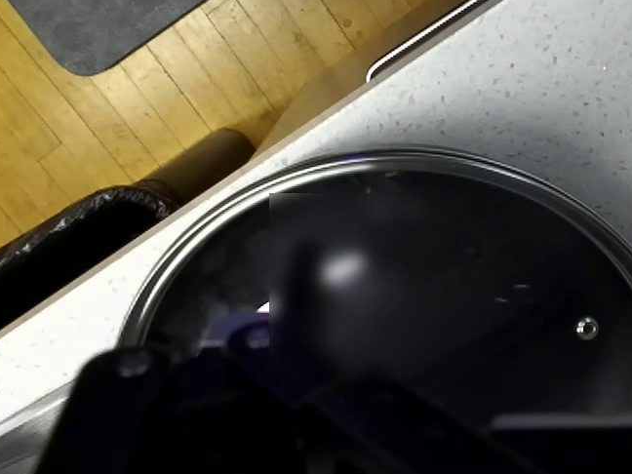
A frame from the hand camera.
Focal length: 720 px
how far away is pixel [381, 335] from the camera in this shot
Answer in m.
0.38 m

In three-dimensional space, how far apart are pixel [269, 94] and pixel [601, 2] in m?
1.02 m

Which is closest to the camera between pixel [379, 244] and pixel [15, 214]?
pixel [379, 244]

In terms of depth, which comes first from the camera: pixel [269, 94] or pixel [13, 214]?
pixel [269, 94]

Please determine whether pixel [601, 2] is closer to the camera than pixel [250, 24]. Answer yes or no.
yes

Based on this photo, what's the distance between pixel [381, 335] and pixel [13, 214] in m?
1.32 m

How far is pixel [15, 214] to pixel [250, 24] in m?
0.65 m

